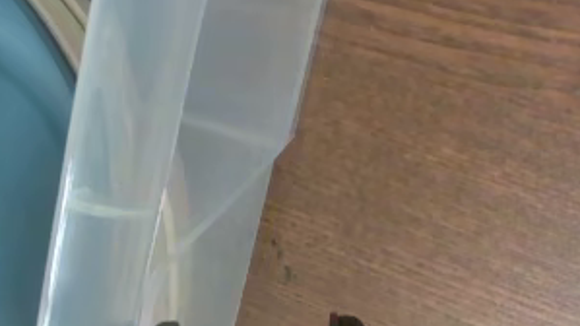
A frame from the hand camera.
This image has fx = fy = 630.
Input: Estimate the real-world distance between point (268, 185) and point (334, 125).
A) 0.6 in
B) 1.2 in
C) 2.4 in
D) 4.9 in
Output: B
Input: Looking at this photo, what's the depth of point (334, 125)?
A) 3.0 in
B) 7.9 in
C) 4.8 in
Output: B
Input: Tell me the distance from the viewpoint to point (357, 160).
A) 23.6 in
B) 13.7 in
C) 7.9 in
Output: C
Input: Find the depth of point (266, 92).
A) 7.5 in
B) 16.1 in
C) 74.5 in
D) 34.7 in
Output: A
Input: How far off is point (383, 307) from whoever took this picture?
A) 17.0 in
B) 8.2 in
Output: B
